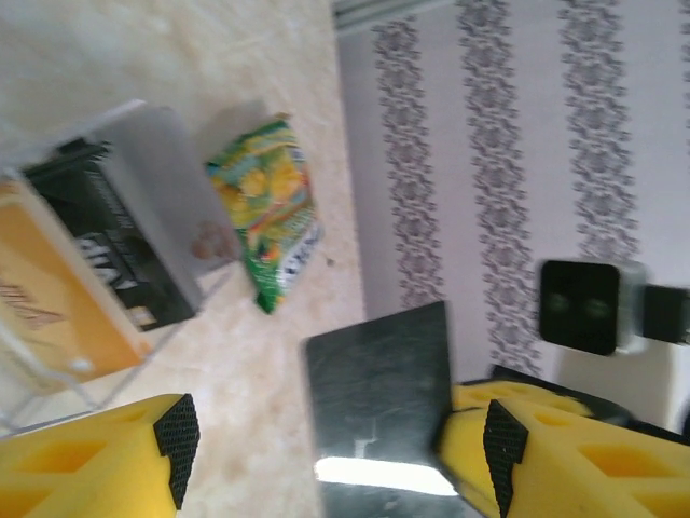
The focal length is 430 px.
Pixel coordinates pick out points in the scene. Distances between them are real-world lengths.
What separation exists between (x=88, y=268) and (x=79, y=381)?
6.0 cm

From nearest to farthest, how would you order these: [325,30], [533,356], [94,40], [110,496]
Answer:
[110,496], [94,40], [325,30], [533,356]

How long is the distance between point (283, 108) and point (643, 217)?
0.491 meters

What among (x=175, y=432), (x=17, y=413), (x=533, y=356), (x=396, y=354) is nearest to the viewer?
(x=175, y=432)

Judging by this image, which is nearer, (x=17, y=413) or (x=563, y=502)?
(x=563, y=502)

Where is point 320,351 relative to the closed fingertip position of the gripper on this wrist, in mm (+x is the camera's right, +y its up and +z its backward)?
(-6, 9, -26)

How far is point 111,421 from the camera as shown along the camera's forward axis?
0.076m

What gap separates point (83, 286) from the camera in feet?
0.566

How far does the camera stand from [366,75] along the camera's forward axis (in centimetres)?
70.0

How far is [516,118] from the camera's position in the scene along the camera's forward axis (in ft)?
2.020

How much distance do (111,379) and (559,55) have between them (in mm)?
664

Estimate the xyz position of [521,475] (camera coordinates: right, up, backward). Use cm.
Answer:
(3.4, -3.9, -7.8)

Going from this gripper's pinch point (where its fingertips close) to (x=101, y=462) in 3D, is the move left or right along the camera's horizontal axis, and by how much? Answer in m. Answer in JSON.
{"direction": "left", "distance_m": 0.036}

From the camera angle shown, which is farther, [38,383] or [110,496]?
[38,383]

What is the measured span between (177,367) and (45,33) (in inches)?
8.20

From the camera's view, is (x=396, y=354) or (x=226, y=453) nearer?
(x=396, y=354)

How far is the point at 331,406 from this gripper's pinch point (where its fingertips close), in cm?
3.1

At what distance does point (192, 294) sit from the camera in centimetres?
21.0

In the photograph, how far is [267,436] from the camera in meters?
0.379

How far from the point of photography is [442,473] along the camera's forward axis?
14.5 cm

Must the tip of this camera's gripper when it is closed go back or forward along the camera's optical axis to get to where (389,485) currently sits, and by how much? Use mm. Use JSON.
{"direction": "forward", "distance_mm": 44}

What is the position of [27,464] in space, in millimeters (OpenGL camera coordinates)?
(-48, -31, -64)

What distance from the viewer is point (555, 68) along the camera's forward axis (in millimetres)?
591

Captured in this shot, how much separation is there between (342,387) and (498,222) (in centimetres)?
57.3

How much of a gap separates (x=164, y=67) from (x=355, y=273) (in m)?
0.382

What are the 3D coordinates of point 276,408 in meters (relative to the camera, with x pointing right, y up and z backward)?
(-0.057, -0.136, -0.396)

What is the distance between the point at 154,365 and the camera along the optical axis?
0.887 feet
